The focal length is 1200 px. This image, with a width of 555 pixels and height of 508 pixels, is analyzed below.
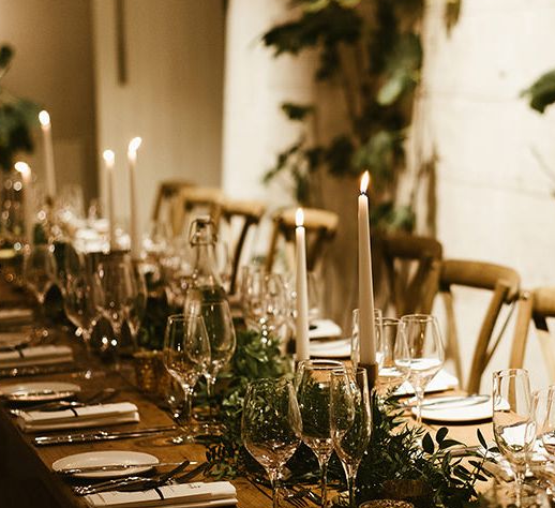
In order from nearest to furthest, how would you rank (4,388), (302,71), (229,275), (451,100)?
(4,388)
(229,275)
(451,100)
(302,71)

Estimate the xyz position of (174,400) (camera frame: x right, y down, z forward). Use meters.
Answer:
(-0.19, 0.27, 2.24)

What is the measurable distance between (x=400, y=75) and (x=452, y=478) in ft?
11.4

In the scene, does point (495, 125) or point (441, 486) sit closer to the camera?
point (441, 486)

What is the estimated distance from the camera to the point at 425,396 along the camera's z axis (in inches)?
97.6

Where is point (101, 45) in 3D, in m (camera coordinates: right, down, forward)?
(-1.08, -1.27, 7.30)

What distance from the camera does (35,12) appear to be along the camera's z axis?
7.95 m

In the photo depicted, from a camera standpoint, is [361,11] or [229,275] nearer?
[229,275]

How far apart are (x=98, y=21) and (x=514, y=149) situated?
3.67 m

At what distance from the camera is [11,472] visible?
3402mm

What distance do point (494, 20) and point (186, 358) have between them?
2731 mm

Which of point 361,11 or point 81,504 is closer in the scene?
point 81,504

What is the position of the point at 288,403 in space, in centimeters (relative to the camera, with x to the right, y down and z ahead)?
(1, 20, 158)

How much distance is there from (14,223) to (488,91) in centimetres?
185

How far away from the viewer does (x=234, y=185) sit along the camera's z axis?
7.21 m

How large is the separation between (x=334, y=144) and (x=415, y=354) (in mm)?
3582

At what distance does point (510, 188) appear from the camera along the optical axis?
4371mm

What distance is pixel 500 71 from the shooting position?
4.41 m

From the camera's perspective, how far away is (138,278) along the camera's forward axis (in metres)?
2.60

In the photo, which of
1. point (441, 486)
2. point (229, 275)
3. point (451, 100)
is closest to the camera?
point (441, 486)

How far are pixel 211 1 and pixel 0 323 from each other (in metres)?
4.68

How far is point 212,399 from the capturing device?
7.56 ft

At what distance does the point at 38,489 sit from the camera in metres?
2.71
